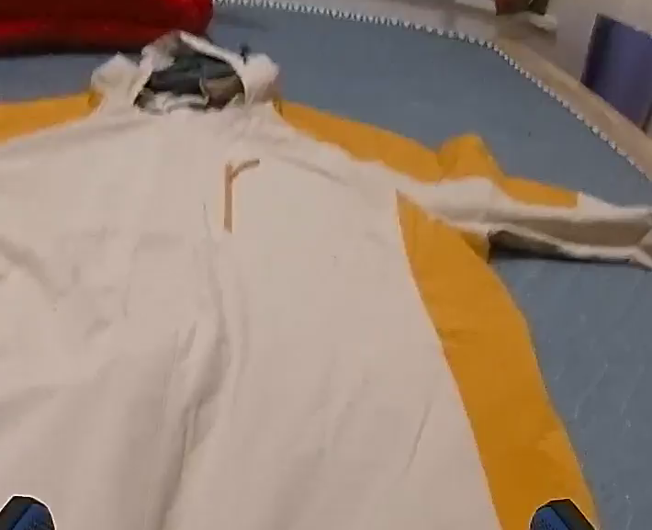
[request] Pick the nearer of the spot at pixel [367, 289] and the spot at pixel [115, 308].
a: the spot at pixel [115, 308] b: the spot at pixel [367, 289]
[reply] a
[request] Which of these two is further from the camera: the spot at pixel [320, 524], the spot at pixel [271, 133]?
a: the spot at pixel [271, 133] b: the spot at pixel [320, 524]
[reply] a
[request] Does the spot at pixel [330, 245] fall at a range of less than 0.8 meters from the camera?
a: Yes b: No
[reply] a
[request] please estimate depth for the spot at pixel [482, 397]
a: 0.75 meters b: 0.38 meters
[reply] b
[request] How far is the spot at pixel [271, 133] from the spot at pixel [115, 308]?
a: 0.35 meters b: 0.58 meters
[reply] a
